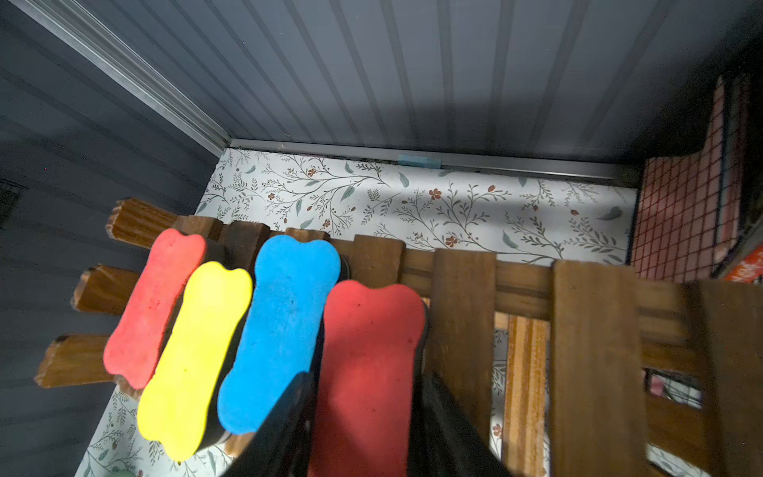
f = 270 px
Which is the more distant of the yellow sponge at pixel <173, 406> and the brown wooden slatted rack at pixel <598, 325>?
The yellow sponge
